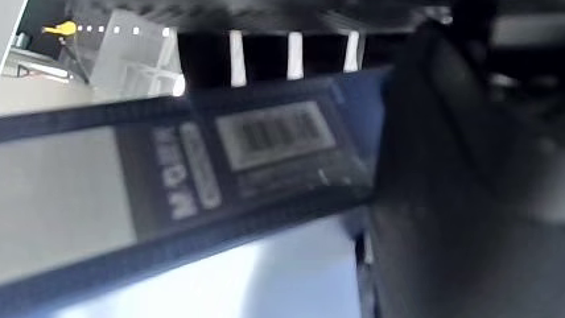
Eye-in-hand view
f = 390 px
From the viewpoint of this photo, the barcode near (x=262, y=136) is 8 centimeters away.
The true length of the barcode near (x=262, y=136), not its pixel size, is 2 centimeters.
